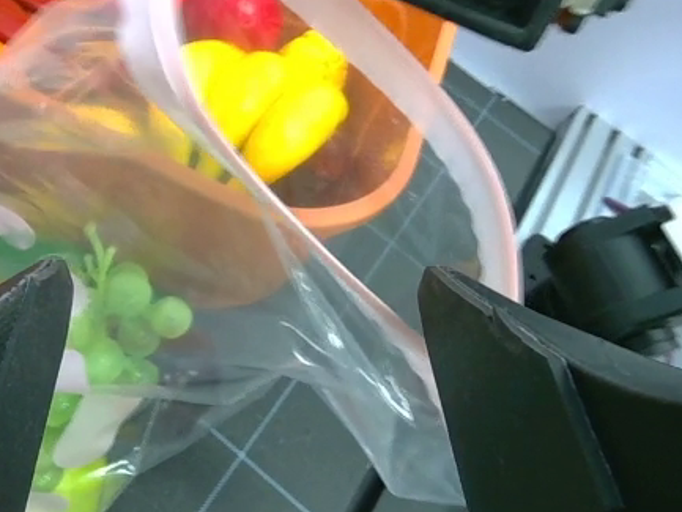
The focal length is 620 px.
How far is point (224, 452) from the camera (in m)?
0.375
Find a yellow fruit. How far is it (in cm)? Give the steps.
Pixel: (301, 120)
Edges: (272, 106), (316, 150)
Span in pixels = sqrt((316 - 272)^2 + (150 - 106)^2) = 62 px
Physical span: about 3.4 cm
Distance from the camera = focal length * physical span / span in pixels = 620 * 3.4 / 62 = 34.0 cm
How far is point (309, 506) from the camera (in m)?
0.373
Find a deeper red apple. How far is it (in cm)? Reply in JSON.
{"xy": [229, 7], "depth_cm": 44.5}
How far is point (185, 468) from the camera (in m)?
0.364
